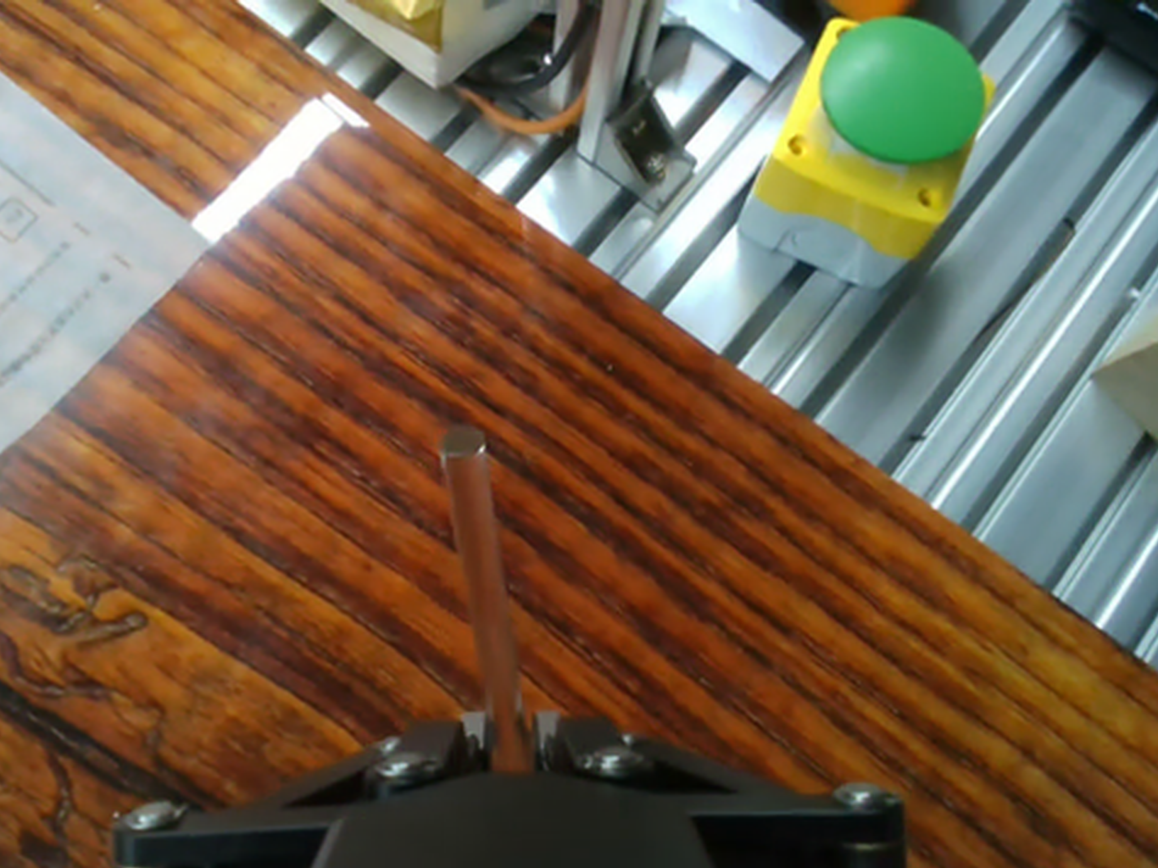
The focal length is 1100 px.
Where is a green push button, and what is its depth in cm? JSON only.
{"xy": [903, 93], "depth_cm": 40.4}
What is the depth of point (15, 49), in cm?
48.3
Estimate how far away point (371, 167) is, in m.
0.478
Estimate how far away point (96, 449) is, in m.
0.440
